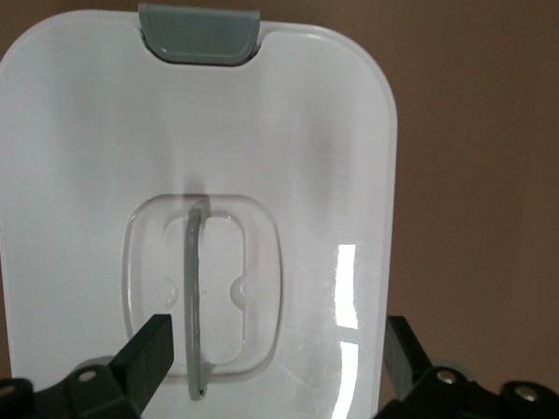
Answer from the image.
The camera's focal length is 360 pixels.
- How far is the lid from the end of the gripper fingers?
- 9.2 cm
